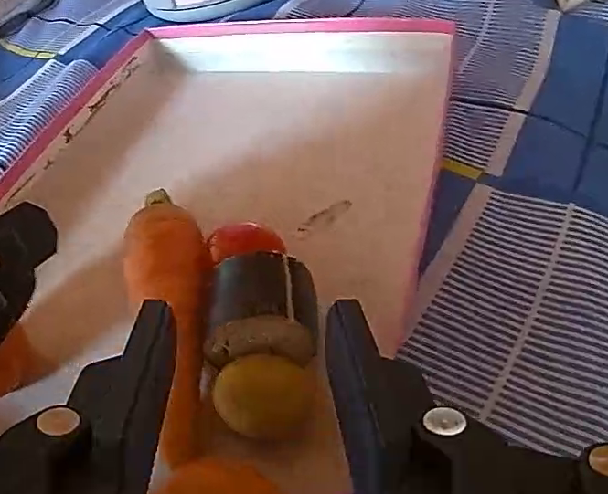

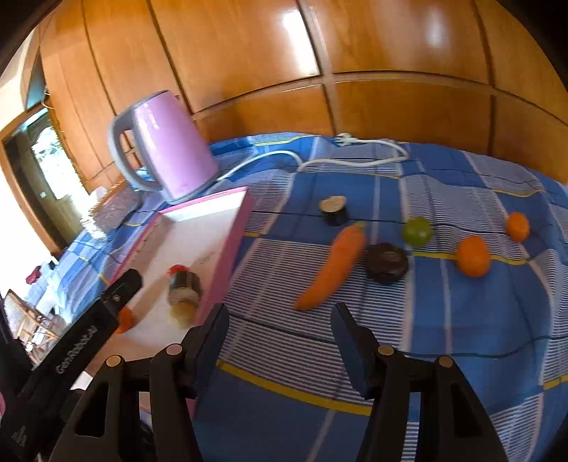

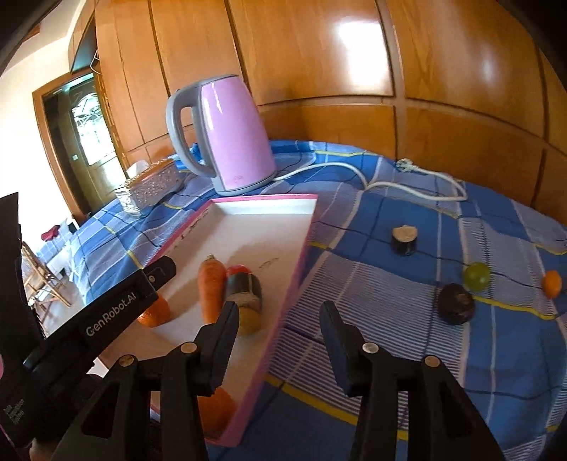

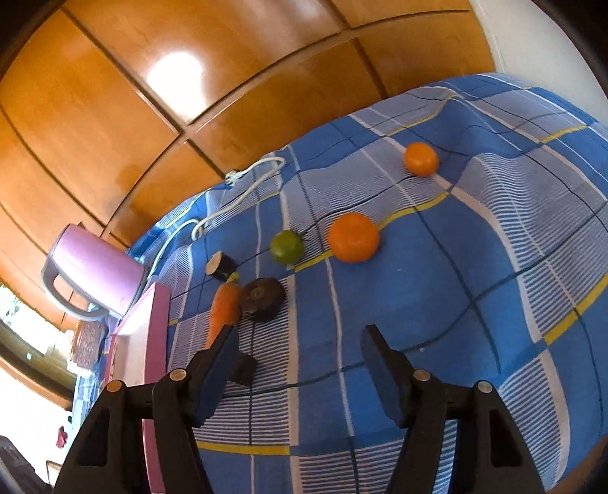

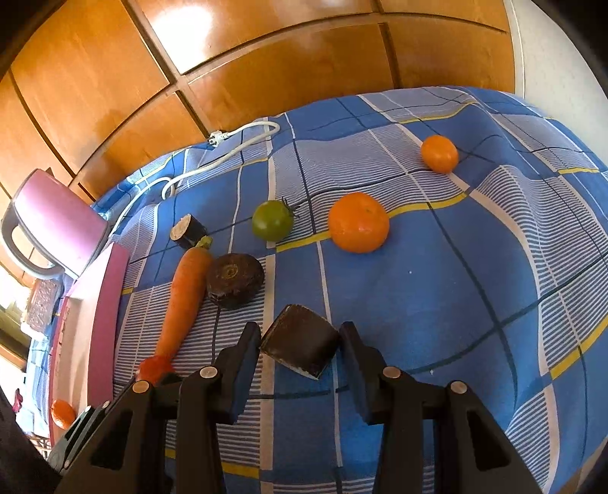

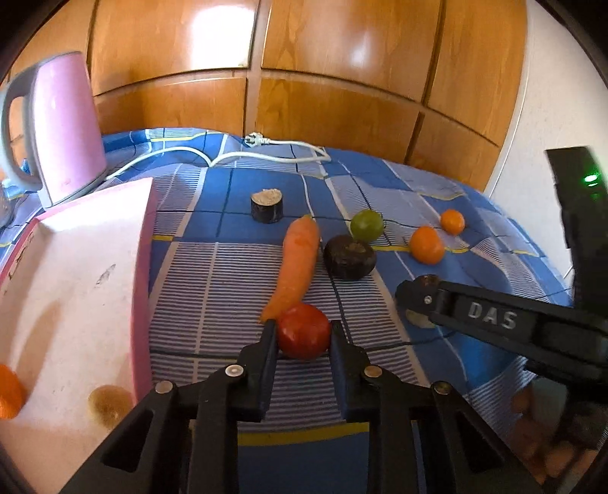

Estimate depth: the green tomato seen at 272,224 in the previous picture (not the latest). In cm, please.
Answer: It's about 17.1 centimeters away.
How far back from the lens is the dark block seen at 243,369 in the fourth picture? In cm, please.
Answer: About 15.8 centimeters from the camera.
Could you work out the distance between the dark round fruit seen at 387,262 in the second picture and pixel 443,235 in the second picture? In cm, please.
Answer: Around 9.8 centimeters.
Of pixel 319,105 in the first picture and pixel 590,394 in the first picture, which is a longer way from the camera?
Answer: Farther: pixel 319,105 in the first picture
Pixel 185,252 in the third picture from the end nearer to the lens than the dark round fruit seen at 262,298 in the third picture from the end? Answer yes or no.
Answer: no
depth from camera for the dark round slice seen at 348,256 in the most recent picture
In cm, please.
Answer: About 17.9 centimeters from the camera.
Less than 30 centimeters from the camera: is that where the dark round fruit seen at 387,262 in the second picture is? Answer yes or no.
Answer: yes
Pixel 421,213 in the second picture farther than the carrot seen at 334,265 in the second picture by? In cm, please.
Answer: Around 4.4 centimeters deeper.
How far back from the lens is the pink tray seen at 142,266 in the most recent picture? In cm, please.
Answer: Maybe 12.8 centimeters.
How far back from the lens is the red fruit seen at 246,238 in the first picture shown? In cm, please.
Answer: 19.1 centimeters, roughly.
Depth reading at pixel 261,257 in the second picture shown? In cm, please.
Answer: That's 24.5 centimeters.
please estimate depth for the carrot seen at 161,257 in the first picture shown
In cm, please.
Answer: It's 18.7 centimeters away.
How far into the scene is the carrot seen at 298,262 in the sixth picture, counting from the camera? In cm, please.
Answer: It's roughly 16.3 centimeters from the lens.
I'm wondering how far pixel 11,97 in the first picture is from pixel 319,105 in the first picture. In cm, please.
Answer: Approximately 25.4 centimeters.
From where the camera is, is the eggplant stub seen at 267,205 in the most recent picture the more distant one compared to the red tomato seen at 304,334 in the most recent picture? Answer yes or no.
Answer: yes
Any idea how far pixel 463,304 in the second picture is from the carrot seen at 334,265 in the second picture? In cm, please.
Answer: Roughly 13.0 centimeters.
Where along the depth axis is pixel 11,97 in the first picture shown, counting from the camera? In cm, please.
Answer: Pixel 11,97 in the first picture shown sits about 37.5 centimeters away.
